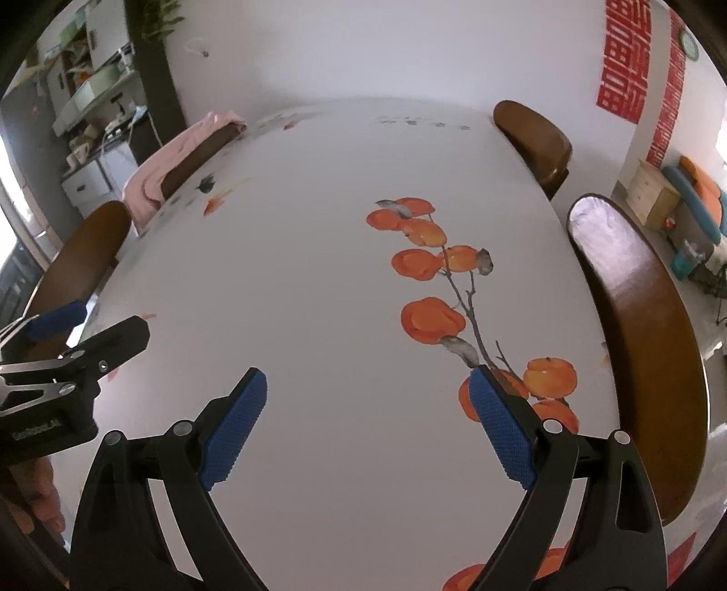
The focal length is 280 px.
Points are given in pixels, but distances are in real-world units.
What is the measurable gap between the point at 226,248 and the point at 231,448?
13.48 inches

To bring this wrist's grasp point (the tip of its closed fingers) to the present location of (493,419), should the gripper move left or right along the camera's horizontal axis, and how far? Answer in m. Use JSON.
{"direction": "right", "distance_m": 0.044}

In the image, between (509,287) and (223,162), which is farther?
(223,162)

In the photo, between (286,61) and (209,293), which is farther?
(286,61)

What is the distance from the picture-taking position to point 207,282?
320mm

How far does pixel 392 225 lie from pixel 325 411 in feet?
0.81

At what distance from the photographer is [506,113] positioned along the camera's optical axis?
60.6 centimetres

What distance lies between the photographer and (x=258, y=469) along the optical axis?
0.618 ft

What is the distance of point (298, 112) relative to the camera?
76.2 centimetres

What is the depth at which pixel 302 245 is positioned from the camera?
347 mm

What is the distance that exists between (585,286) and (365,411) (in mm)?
314

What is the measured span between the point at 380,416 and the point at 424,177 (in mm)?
379

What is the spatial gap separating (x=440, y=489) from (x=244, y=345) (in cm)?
22.8

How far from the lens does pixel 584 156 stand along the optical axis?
788mm

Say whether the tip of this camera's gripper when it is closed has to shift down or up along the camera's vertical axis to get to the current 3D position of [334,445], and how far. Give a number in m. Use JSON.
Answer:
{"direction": "down", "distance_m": 0.086}

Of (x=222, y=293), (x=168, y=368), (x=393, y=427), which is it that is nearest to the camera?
(x=393, y=427)

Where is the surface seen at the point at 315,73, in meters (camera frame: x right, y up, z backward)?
(-0.186, 0.798, -0.758)

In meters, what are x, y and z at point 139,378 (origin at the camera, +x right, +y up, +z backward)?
(-0.271, -0.099, -0.237)

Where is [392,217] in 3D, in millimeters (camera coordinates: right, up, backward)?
(35, 107, -371)

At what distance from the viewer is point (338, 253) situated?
33.3 cm

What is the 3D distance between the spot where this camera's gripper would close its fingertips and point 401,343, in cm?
13.2

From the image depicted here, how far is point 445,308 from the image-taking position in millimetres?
278

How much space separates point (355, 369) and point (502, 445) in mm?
178

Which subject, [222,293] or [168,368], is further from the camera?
[222,293]

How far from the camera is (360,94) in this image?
0.82 meters

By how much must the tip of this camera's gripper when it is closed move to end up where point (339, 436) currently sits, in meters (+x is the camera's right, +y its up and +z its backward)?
(-0.024, -0.079, -0.078)

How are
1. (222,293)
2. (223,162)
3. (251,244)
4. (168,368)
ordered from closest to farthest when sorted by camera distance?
(168,368), (222,293), (251,244), (223,162)
